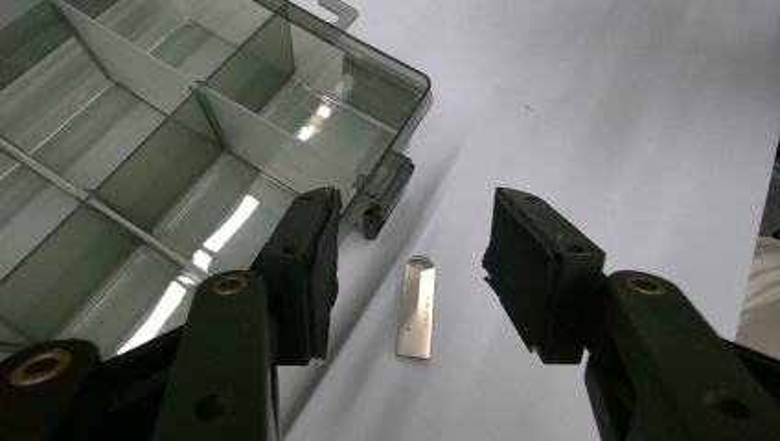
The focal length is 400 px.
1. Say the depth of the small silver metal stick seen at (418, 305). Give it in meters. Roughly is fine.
0.15
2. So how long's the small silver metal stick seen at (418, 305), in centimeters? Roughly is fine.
4
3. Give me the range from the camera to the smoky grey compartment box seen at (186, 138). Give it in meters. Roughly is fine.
0.14
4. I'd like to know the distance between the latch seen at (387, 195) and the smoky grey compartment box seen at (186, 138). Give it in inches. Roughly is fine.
3
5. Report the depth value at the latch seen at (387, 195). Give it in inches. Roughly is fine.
5
